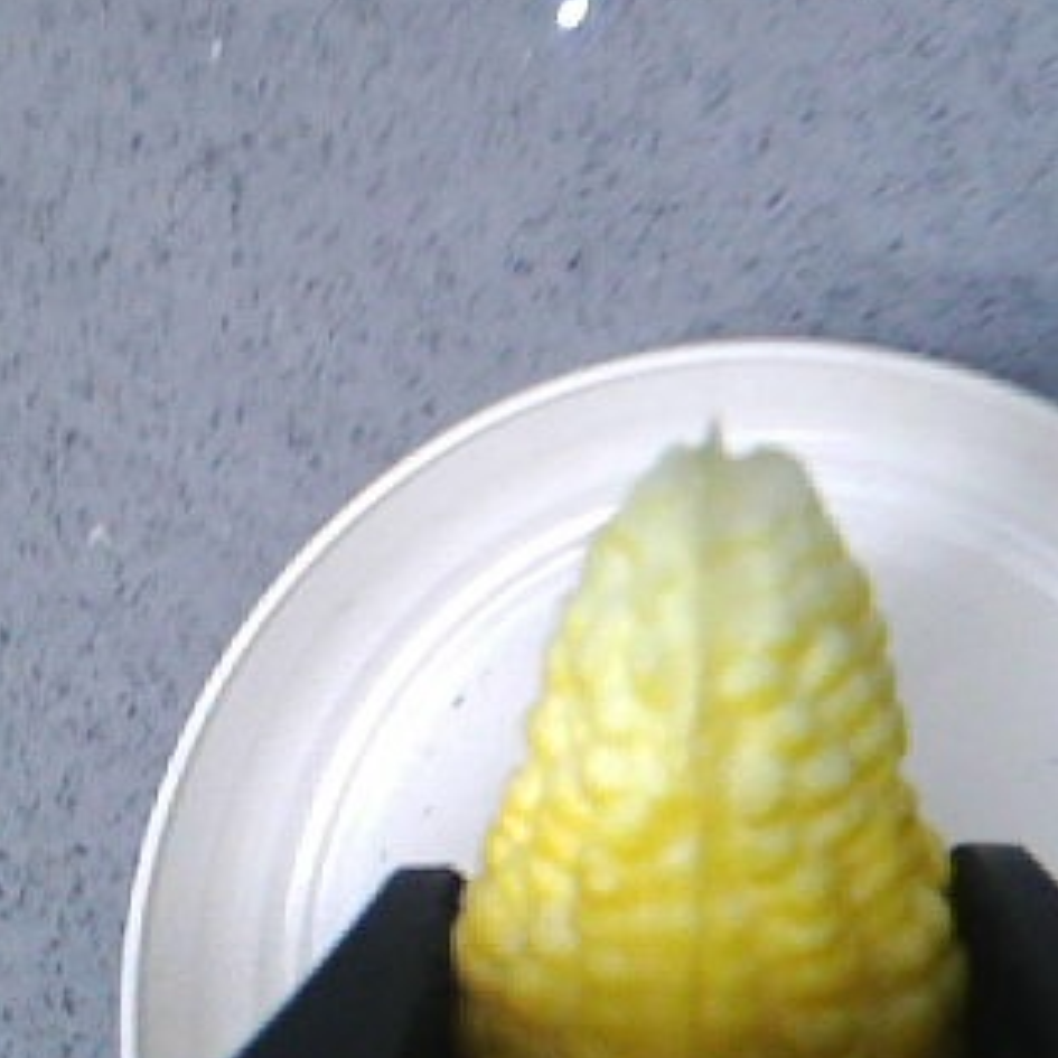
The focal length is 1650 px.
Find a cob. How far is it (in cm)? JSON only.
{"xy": [700, 948], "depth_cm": 9.8}
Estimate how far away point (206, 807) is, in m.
0.270
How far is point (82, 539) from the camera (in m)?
0.305
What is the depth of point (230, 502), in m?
0.300
